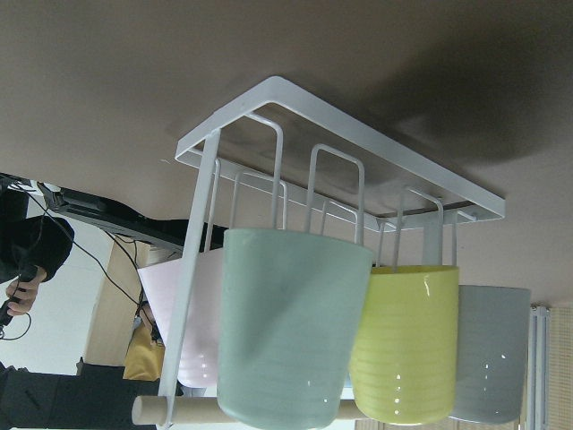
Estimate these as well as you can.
| foreground pick, pixel (50, 173) vs pixel (7, 53) | Pixel (7, 53) |
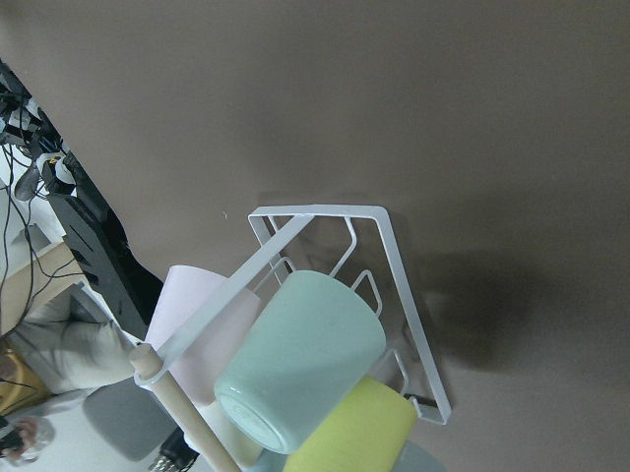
| foreground pick, pixel (555, 242) vs pixel (39, 265) | Pixel (555, 242) |
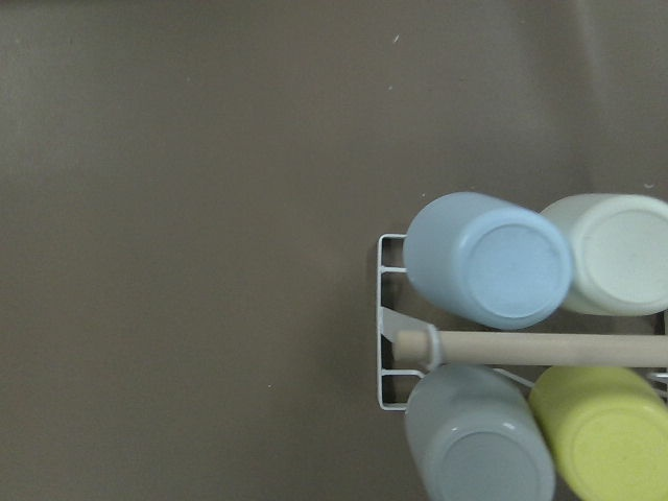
| foreground pick, pixel (38, 221) vs pixel (648, 363) | Pixel (648, 363) |
